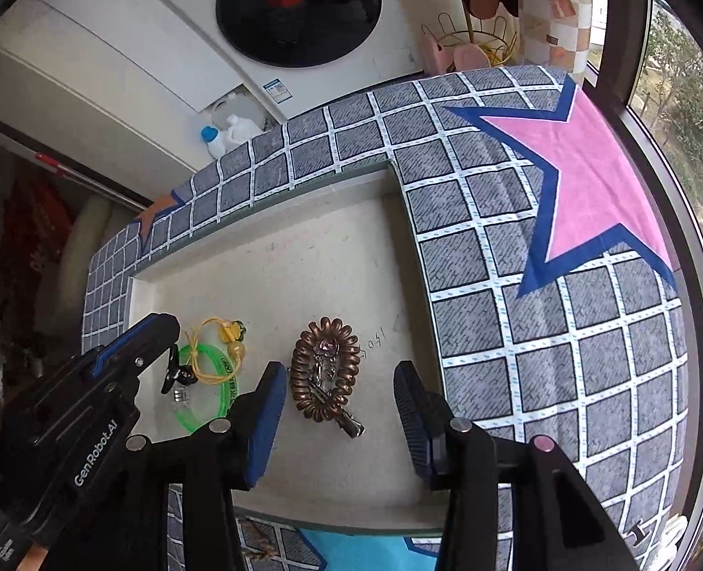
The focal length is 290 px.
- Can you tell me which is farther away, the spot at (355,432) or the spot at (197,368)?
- The spot at (197,368).
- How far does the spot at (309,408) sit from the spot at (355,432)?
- 3.1 centimeters.
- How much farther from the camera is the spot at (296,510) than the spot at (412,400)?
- 6.0 centimeters.
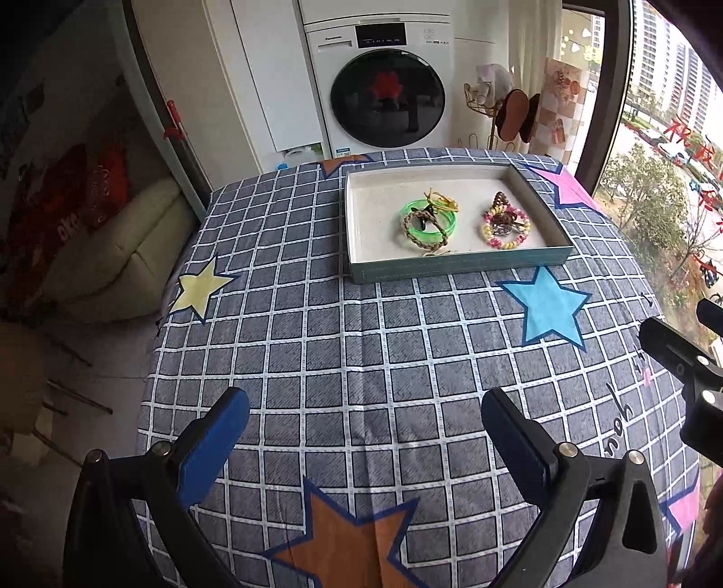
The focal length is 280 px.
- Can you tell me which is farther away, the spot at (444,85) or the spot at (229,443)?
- The spot at (444,85).
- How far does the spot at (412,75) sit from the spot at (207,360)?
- 125.6 centimeters.
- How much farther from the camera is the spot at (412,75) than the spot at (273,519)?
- 66.5 centimeters.
